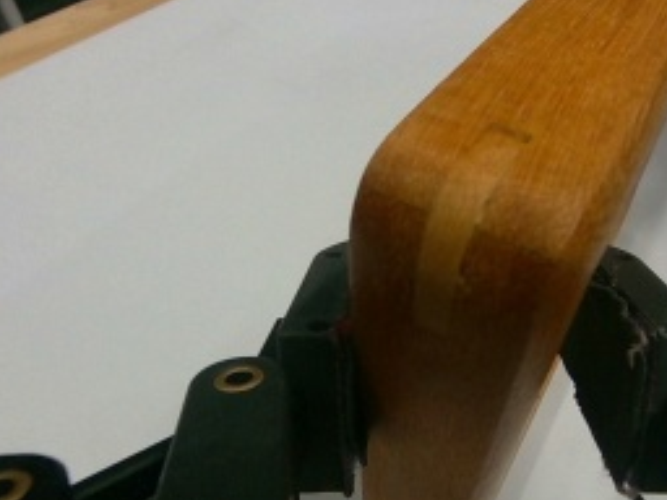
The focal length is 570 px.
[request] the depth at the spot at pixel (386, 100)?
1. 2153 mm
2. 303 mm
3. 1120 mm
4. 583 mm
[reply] 2
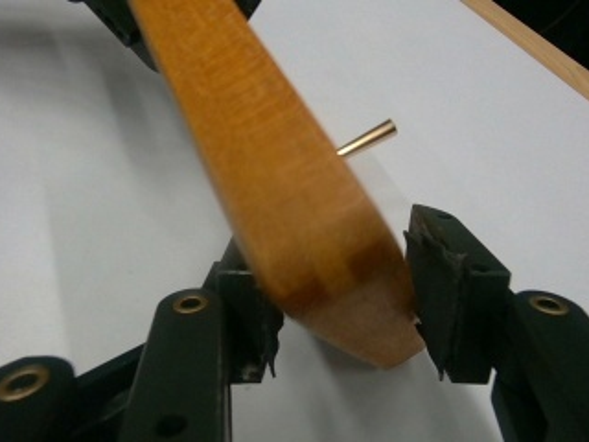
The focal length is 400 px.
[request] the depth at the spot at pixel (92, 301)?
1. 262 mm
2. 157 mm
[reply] 2
